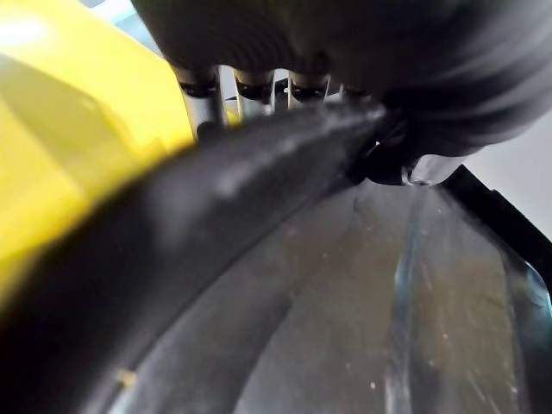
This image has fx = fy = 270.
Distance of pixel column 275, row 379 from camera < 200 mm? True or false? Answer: True
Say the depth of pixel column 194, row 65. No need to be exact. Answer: 75 mm
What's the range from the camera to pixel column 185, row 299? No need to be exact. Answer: 108 mm
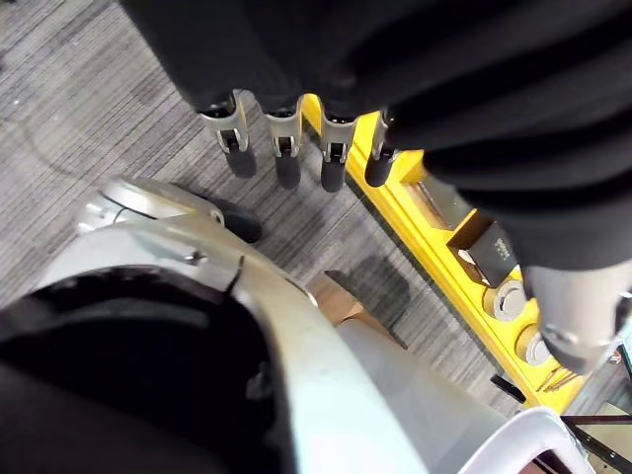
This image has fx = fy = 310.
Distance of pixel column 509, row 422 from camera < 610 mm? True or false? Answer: True
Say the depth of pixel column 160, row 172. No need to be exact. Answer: 529 mm
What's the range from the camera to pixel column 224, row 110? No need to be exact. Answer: 107 mm
